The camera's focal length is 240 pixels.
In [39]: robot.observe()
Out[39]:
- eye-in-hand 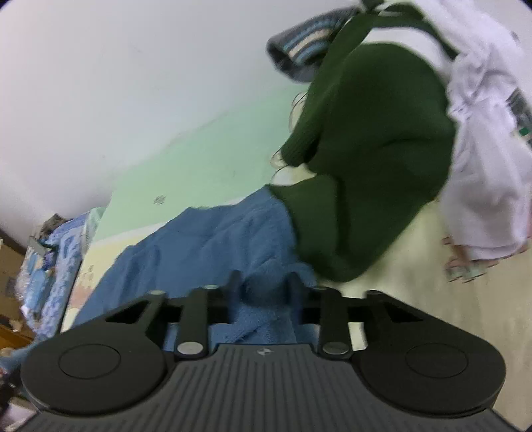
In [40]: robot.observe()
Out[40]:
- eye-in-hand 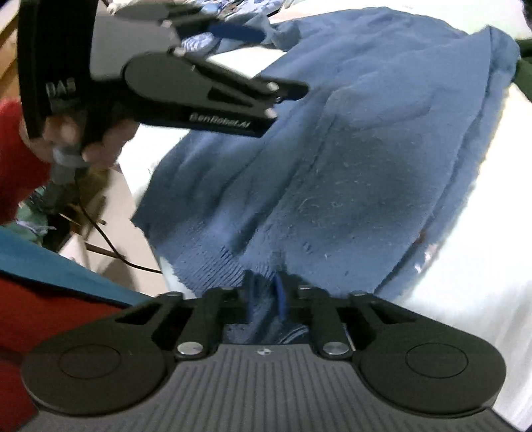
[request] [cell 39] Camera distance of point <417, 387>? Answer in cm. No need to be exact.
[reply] 4 cm
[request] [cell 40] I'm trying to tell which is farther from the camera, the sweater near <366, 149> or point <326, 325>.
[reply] the sweater near <366, 149>
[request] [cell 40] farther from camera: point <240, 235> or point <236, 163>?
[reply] point <236, 163>
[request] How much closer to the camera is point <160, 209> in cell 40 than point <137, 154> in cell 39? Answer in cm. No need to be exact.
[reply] 29 cm
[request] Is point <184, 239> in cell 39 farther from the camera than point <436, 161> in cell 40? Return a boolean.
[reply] true
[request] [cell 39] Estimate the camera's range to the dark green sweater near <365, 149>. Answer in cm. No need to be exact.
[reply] 20 cm
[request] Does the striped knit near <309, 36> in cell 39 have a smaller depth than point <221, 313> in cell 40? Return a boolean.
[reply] false
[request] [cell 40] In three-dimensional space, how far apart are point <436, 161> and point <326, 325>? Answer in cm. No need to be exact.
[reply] 16 cm
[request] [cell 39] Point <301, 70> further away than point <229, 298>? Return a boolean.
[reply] true
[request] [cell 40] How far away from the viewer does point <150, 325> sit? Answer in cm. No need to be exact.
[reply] 6 cm
